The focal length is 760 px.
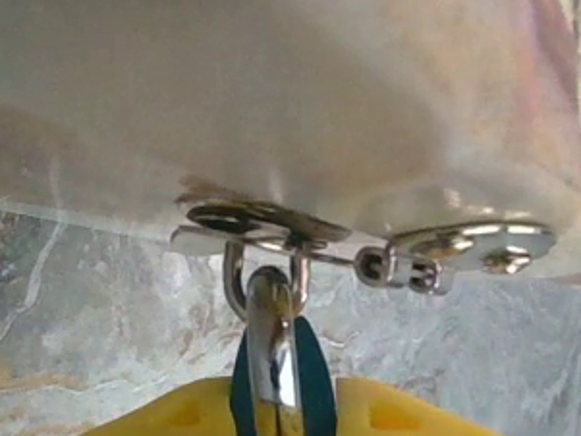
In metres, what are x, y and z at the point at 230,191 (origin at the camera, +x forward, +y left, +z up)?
(0.068, 0.005, 0.002)

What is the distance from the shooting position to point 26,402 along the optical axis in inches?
4.76

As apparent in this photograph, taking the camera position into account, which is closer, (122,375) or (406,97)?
(406,97)

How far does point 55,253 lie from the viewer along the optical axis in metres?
0.125

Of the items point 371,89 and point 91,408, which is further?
point 91,408

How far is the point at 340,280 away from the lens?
0.213m

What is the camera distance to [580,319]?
50.7 cm

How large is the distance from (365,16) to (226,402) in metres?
0.055

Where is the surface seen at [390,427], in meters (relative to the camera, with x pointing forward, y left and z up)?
(0.080, -0.010, -0.021)

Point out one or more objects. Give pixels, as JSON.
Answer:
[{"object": "small metal hasp", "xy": [427, 245]}]

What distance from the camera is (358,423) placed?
8.0 centimetres

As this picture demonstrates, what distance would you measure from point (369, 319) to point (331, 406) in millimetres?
148

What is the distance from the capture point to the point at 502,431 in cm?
34.9

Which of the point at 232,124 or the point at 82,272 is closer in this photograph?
the point at 232,124

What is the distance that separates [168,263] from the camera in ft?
0.492

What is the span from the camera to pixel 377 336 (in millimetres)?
234

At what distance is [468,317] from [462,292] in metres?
0.013

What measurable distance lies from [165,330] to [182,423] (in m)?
0.070
